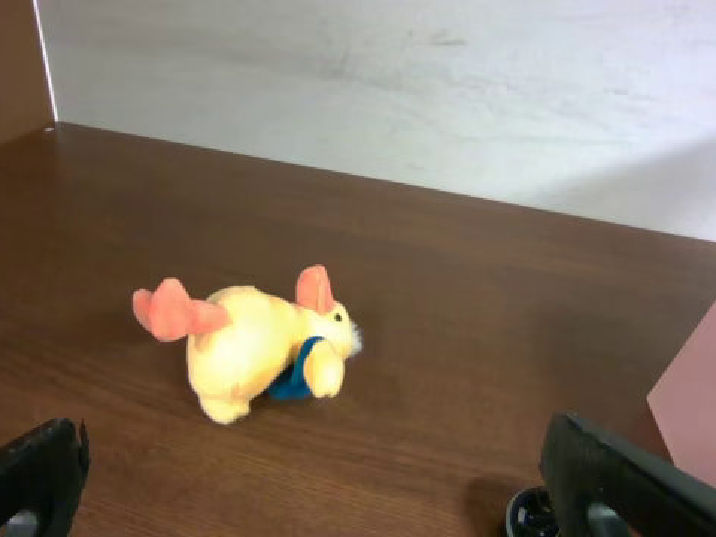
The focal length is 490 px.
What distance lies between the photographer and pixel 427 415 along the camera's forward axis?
31.6 cm

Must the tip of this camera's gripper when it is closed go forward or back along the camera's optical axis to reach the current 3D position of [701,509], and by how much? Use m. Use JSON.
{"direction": "back", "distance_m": 0.032}

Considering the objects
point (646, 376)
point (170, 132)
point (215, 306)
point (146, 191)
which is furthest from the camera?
point (170, 132)

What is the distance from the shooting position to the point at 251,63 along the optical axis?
590 mm

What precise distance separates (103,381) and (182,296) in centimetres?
10.7

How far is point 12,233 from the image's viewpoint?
0.424m

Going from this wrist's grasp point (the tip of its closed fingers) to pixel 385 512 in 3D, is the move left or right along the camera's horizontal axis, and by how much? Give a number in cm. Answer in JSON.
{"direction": "right", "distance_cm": 2.3}

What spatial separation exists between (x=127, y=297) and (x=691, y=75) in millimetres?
585

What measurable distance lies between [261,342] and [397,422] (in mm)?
103

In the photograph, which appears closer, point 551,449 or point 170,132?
point 551,449

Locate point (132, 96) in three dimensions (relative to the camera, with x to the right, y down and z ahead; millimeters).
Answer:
(-310, -236, 638)

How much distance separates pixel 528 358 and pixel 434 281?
0.359 ft

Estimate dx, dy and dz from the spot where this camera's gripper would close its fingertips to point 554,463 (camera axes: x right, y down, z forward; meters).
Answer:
(0.046, 0.003, 0.001)

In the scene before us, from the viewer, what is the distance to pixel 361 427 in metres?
0.300

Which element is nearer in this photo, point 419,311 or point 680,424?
point 680,424

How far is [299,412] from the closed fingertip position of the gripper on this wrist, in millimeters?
217

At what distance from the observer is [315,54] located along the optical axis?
1.874ft

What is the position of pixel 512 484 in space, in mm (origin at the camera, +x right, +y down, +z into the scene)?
(88, 123, 283)

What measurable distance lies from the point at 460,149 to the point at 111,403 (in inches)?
18.61

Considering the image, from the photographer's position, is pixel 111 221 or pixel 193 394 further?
pixel 111 221

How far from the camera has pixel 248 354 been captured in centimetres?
26.7

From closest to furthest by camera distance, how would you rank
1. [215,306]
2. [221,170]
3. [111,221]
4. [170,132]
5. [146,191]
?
[215,306]
[111,221]
[146,191]
[221,170]
[170,132]

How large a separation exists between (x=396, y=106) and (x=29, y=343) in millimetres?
455

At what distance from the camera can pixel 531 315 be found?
0.425 meters

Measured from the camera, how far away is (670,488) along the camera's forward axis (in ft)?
0.222

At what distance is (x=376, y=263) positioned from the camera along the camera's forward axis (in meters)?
0.461

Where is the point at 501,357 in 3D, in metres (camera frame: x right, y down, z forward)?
(0.108, 0.067, 0.374)
